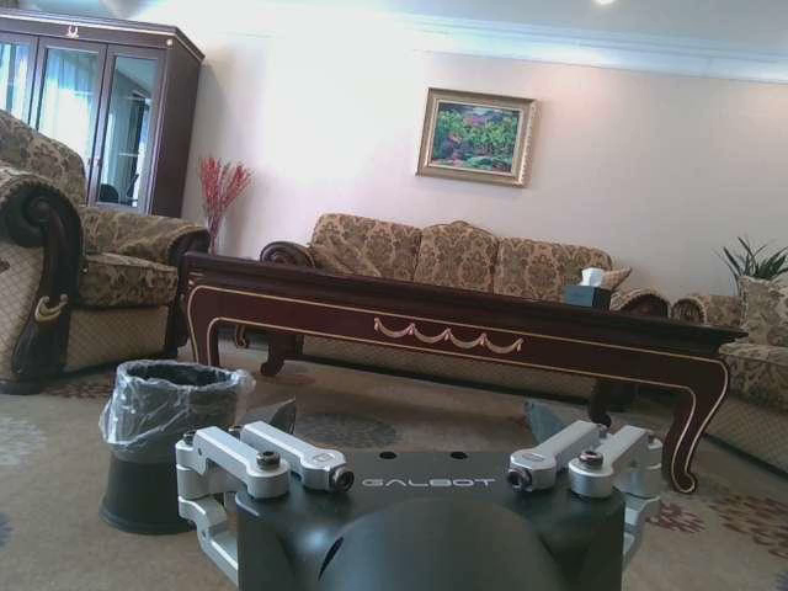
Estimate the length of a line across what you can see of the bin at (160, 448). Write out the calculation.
True size: about 33.1 cm
Edges: (133, 531), (189, 364)
Size in pixels = sqrt((189 - 133)^2 + (531 - 364)^2) = 176 px
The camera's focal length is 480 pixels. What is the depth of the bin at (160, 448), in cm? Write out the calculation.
Depth = focal length * true size / size in pixels = 480 * 33.1 / 176 = 90.3 cm
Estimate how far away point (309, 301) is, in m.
1.515
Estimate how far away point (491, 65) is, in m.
3.563
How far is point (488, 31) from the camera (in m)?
3.555
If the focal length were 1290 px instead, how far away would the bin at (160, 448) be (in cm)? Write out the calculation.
Depth = focal length * true size / size in pixels = 1290 * 33.1 / 176 = 242.6 cm
